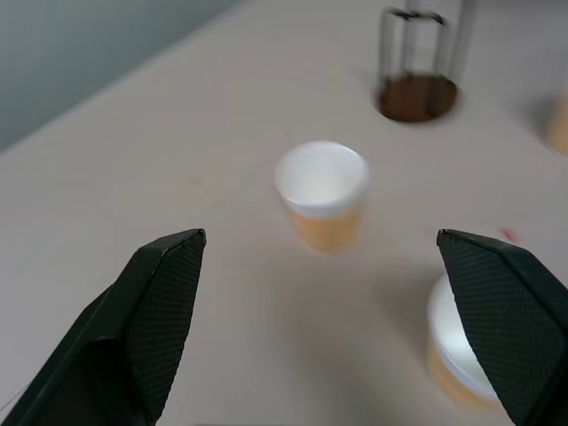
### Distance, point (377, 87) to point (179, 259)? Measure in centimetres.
approx 45.5 centimetres

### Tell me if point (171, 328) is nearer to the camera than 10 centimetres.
Yes

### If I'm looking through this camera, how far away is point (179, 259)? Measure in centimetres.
The camera is 8.2 centimetres from point (179, 259).

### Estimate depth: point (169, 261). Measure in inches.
Maybe 3.0 inches.

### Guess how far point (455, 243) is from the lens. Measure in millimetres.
95 millimetres or so.

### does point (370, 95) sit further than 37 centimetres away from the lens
Yes

